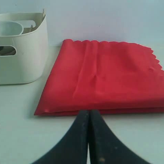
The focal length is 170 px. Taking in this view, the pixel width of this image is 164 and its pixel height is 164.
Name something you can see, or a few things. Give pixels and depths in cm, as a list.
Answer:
- cream bin (13, 65): 43.7 cm
- red cloth (109, 80): 45.9 cm

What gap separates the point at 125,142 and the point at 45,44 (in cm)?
39.3

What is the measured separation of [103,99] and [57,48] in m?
0.396

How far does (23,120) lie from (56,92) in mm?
91

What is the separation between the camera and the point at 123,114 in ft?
1.226

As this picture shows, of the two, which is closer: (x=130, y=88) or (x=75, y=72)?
(x=130, y=88)

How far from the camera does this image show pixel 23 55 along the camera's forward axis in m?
0.425

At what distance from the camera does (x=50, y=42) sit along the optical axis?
69.5 centimetres

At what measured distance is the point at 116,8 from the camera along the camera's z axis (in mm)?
609

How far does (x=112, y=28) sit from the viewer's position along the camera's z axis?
655 mm

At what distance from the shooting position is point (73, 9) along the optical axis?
24.19 inches

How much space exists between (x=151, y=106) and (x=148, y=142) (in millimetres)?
70

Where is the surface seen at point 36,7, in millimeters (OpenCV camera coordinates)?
(-165, -273, 612)

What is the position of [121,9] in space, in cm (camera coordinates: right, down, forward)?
(14.7, -26.9, 61.0)

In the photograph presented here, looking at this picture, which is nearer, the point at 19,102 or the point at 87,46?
the point at 19,102

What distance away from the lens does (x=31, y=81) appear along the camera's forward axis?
483 mm

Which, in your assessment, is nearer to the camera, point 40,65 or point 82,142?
point 82,142

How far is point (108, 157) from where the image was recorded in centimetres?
6.5
